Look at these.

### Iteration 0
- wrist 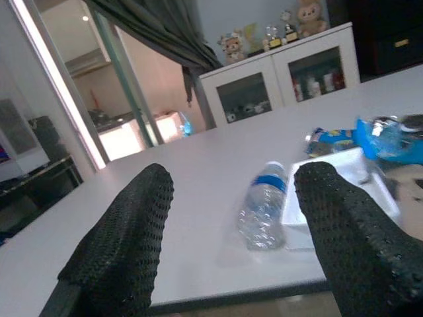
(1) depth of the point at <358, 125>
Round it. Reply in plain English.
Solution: The z-distance from the camera to the point at <358, 125> is 30 centimetres.
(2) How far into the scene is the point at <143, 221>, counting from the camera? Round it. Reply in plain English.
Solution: The point at <143, 221> sits 7 centimetres from the camera.
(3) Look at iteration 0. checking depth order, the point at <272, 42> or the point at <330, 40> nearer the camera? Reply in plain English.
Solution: Checking the point at <272, 42> against the point at <330, 40>, the one with less depth is the point at <330, 40>.
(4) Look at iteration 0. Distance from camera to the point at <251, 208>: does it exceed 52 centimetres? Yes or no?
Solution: no

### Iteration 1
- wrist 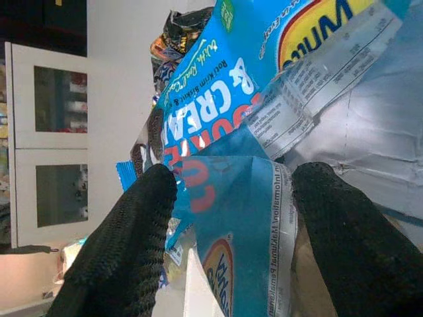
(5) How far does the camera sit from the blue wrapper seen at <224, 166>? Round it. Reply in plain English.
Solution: From where the picture was taken, the blue wrapper seen at <224, 166> is about 11 centimetres away.

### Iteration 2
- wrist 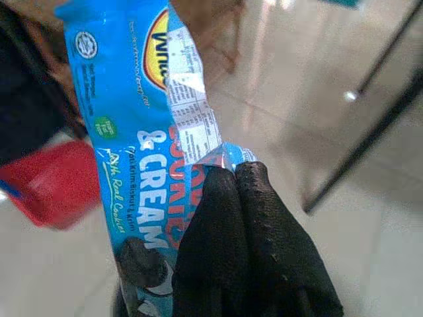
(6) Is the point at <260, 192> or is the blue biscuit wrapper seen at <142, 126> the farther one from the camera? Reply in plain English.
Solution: Looking at the point at <260, 192> and the blue biscuit wrapper seen at <142, 126>, the one further back is the blue biscuit wrapper seen at <142, 126>.
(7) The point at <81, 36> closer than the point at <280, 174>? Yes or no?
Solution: yes
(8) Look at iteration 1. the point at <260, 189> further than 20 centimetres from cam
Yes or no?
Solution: no
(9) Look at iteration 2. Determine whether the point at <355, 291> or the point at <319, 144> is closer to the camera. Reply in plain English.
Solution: Between the point at <355, 291> and the point at <319, 144>, the one that comes first in depth is the point at <355, 291>.
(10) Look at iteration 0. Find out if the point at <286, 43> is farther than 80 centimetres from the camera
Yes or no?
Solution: yes
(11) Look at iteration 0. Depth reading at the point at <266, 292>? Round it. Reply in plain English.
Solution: As far as I can tell, the point at <266, 292> is 22 centimetres from the camera.
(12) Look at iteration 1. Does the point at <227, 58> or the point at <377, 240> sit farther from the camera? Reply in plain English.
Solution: From the camera's viewpoint, the farther of the point at <227, 58> and the point at <377, 240> is the point at <227, 58>.
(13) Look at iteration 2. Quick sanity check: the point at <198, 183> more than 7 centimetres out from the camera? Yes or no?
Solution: yes
